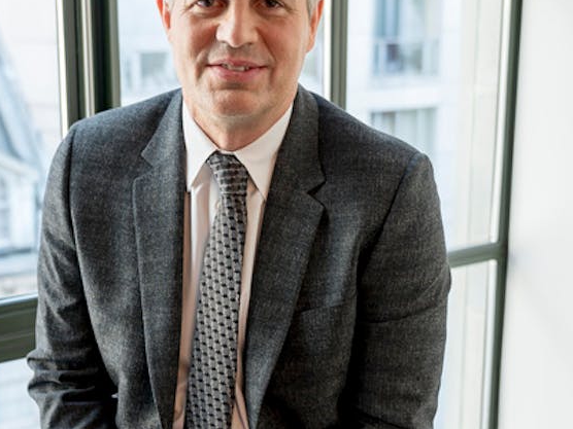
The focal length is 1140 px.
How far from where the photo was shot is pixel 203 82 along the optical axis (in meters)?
1.57

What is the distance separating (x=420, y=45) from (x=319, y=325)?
166 centimetres

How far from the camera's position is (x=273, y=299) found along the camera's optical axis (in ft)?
5.05

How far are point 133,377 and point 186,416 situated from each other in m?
0.09

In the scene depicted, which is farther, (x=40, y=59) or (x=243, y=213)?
(x=40, y=59)

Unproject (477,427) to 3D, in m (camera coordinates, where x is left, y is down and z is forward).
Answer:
(-0.57, 0.63, 3.38)

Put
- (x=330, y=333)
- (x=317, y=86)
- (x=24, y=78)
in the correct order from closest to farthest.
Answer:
1. (x=330, y=333)
2. (x=24, y=78)
3. (x=317, y=86)

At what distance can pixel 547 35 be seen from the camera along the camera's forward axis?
10.3 feet

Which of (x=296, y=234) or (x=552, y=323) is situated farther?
(x=552, y=323)

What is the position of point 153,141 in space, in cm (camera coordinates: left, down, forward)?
(20, -11, 167)

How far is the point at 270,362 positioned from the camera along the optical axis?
153 cm

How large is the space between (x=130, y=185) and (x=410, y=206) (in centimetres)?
40

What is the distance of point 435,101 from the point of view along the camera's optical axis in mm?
3134

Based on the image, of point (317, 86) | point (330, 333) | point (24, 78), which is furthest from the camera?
point (317, 86)

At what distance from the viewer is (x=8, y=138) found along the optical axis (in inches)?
88.6

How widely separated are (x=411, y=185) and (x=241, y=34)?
308mm

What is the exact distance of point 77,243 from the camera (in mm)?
1623

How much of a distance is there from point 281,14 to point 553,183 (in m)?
1.76

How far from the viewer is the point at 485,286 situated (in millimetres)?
3293

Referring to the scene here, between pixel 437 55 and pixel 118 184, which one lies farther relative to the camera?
pixel 437 55

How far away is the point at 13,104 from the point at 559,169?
1.56 m

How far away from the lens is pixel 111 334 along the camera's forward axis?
5.28 feet

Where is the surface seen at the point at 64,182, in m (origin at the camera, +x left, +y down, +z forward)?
(0.32, -0.05, 1.65)
